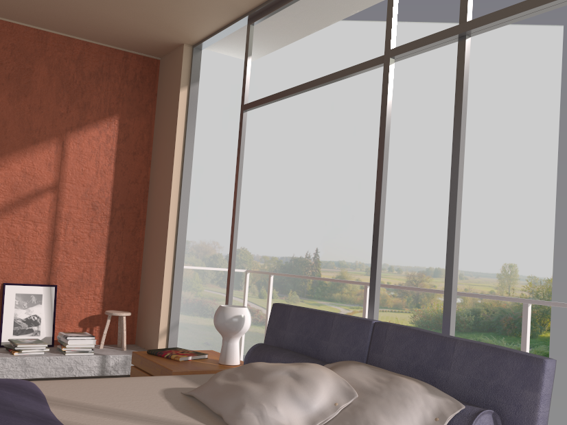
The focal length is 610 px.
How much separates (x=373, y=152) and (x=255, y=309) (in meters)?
7.22

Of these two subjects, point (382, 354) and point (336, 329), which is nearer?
point (382, 354)

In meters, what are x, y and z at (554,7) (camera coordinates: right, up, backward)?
(1.17, 0.89, -2.67)

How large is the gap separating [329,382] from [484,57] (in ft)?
72.7

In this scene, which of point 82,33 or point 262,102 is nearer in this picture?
point 262,102

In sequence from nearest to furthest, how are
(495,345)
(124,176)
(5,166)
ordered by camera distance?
(495,345) < (5,166) < (124,176)

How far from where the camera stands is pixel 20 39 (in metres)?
5.44

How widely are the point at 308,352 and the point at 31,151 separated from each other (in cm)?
365

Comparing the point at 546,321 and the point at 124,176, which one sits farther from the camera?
the point at 546,321

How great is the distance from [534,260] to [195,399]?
21.0 m

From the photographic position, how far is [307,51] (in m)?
23.0

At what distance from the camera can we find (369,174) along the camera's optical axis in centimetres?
2236

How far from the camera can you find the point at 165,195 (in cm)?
569

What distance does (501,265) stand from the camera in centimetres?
2160

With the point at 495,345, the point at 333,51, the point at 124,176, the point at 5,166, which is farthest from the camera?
the point at 333,51

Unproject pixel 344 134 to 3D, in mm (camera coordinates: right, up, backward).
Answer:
(2265, 2875, -22580)

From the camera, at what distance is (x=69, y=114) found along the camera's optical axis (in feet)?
18.6

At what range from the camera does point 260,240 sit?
22.6 metres

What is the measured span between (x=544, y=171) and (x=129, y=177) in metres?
19.1

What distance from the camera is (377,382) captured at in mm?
2266

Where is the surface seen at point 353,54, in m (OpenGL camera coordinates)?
(2.61, 5.89, -22.81)

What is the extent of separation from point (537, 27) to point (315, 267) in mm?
11805

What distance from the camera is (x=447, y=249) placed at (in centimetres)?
299
